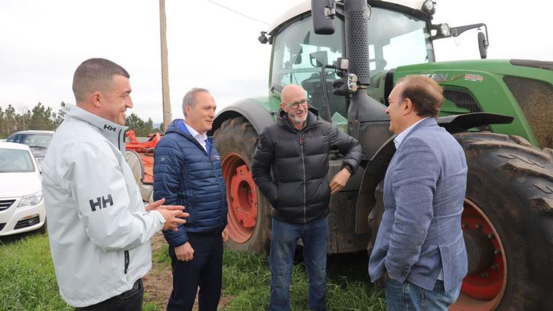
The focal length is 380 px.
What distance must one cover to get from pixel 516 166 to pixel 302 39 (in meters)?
2.48

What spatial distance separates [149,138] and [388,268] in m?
8.74

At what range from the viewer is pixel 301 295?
3.20 metres

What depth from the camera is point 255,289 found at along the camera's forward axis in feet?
11.4

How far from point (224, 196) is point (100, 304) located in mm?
1131

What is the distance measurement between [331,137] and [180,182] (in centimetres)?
115

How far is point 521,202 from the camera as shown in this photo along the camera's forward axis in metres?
1.99

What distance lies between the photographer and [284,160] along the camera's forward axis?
9.00ft

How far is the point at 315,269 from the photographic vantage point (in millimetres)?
2824

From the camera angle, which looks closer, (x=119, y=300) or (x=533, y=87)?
(x=119, y=300)

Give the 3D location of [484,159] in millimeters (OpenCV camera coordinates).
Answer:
(1174, 21, 2174)

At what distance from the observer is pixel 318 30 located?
2.75 m

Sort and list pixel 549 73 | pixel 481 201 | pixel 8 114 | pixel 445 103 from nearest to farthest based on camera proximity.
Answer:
pixel 481 201, pixel 549 73, pixel 445 103, pixel 8 114

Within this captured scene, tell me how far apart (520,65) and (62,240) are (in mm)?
3012

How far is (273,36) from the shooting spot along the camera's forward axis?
14.7 feet

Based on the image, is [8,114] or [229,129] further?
[8,114]

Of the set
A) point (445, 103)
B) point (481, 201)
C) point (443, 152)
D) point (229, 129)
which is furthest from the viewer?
point (229, 129)

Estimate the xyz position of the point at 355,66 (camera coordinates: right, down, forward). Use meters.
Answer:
(0.65, -0.73, 3.16)

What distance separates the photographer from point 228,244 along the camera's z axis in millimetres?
4293

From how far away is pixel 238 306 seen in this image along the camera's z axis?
10.2 ft

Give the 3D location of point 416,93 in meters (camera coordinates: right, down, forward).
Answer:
(0.62, -0.28, 1.70)

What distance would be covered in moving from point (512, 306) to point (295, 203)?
4.52ft

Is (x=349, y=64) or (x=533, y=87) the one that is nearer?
(x=533, y=87)
